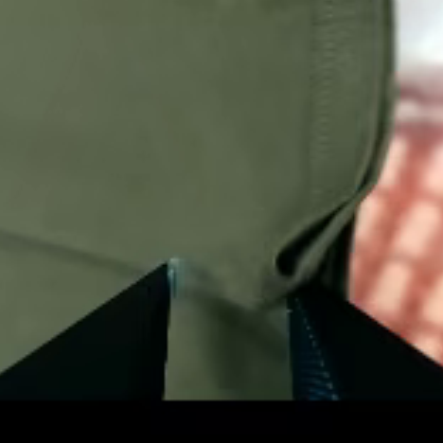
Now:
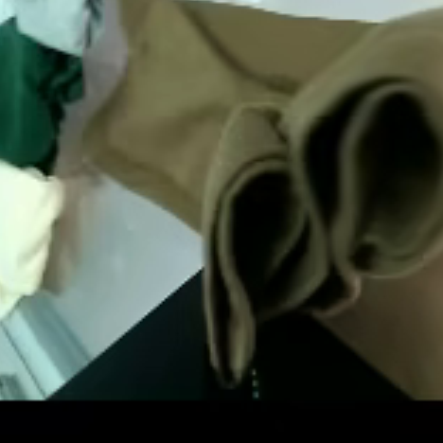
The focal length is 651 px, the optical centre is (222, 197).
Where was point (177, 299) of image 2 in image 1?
on the gripper
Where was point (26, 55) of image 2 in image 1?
out of view
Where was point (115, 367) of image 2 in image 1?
on the gripper
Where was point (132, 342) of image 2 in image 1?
on the gripper
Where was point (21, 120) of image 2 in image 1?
out of view
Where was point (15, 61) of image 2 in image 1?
out of view
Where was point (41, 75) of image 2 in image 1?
out of view
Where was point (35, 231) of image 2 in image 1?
out of view
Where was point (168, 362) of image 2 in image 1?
on the gripper
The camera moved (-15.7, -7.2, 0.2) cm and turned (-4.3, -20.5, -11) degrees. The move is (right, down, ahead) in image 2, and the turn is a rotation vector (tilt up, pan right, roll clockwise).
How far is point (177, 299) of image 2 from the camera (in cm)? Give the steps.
Match in image 1: it moves with the camera, so can't triangulate
Depth ≈ 13.9 cm
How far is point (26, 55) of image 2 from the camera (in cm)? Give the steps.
Match in image 1: out of view, so can't triangulate
Depth ≈ 72.2 cm
